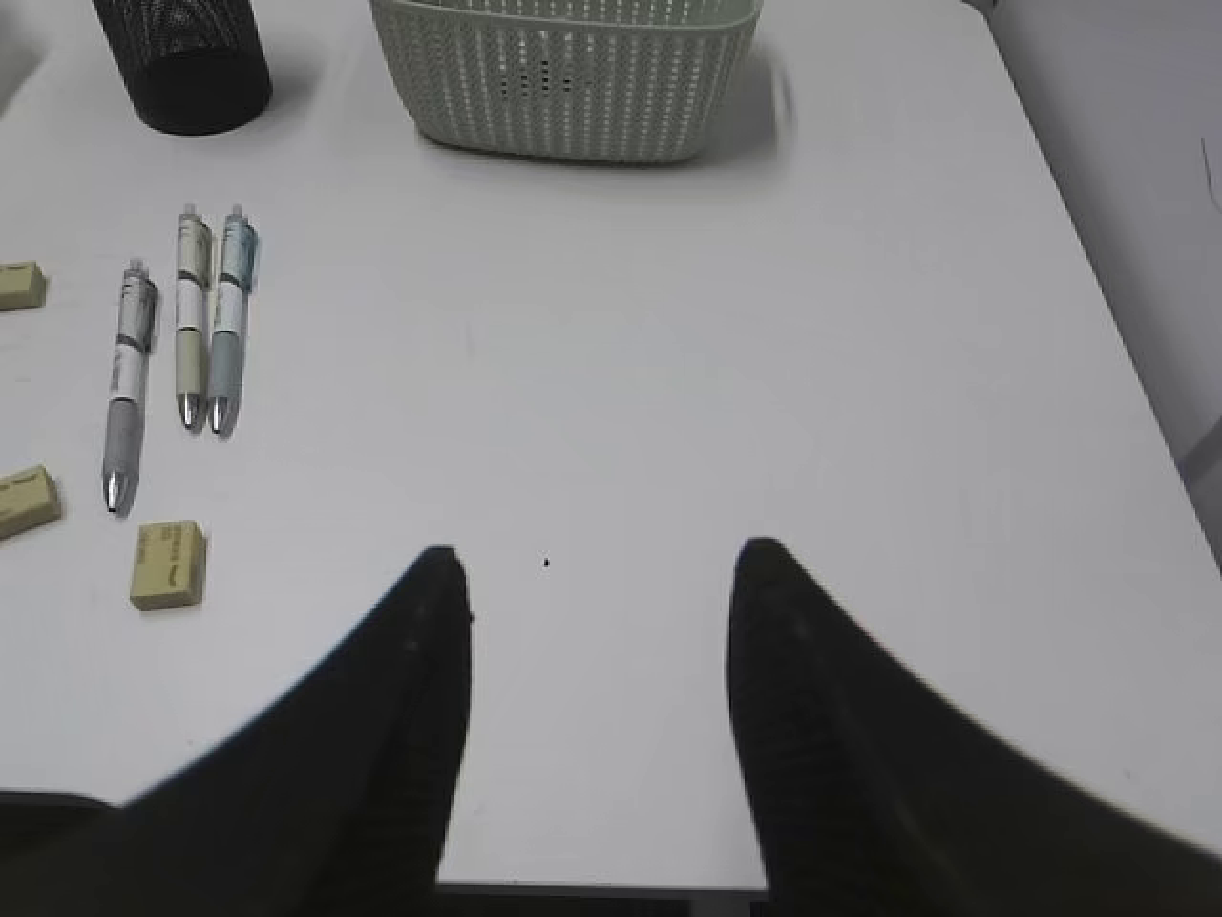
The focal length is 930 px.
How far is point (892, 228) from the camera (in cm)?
49.0
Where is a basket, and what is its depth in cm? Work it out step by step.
Position in the image: (564, 77)
Edge pixels: (394, 83), (730, 83)
Size in pixels = 730 - 394 = 336 px
Real size ≈ 17.1 cm
Depth = focal length · real size / size in pixels = 930 · 17.1 / 336 = 47.3 cm
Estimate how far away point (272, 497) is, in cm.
37.4
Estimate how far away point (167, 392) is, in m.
0.403
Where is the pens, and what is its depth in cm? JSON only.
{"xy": [182, 335], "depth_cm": 41.2}
